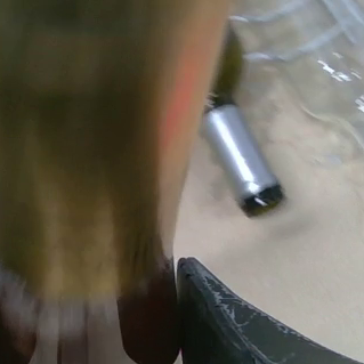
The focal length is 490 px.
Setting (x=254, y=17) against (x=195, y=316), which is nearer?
(x=195, y=316)

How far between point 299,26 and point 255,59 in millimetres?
47

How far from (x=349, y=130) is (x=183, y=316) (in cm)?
28.7

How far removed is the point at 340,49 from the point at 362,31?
0.025m

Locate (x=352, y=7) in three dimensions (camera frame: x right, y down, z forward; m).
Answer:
(0.136, -0.140, 0.418)

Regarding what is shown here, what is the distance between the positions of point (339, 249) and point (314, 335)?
60 millimetres

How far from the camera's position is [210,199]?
354mm

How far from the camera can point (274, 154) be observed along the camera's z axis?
0.368 m

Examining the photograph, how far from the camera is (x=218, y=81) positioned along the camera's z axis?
327 millimetres

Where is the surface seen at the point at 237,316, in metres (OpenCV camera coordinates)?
(0.011, 0.026, 0.098)

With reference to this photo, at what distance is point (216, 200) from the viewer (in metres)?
0.354

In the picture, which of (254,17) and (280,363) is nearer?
(280,363)

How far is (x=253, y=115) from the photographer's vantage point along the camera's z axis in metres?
0.380

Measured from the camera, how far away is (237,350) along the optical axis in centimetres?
8.2

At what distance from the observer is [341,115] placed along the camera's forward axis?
38.0 cm

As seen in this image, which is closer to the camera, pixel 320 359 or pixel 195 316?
pixel 320 359

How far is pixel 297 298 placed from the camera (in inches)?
12.95

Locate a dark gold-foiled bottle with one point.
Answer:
(75,114)
